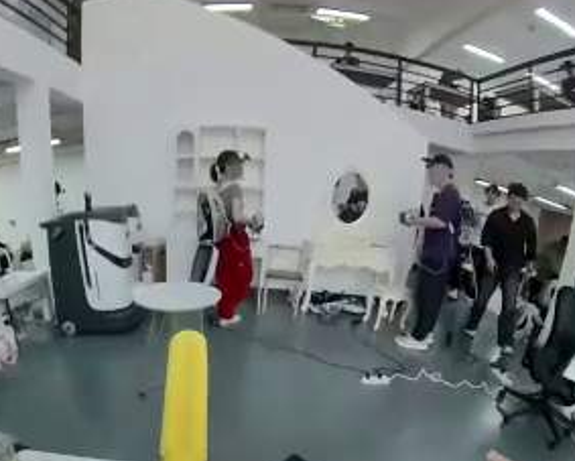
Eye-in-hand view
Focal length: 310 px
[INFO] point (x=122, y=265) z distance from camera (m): 2.24
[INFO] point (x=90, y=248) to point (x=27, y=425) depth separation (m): 1.03
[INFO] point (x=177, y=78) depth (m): 3.07
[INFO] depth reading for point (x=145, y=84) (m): 3.05
